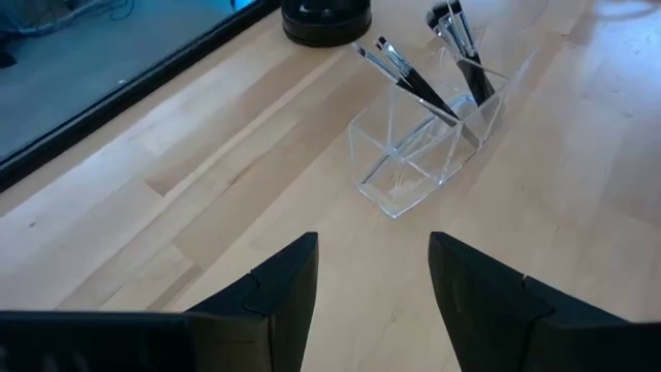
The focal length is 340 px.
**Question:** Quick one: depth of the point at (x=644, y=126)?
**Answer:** 0.334 m.

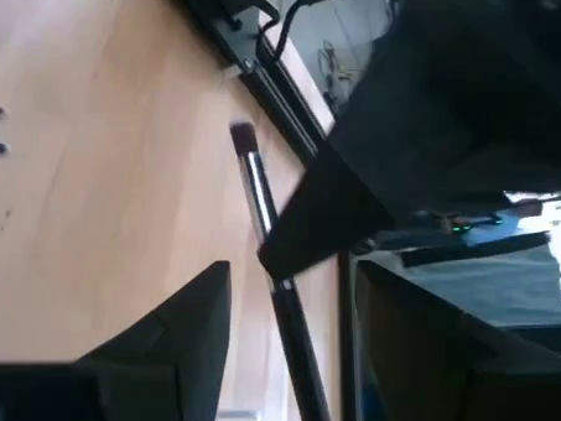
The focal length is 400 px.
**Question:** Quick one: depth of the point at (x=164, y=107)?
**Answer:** 0.294 m.

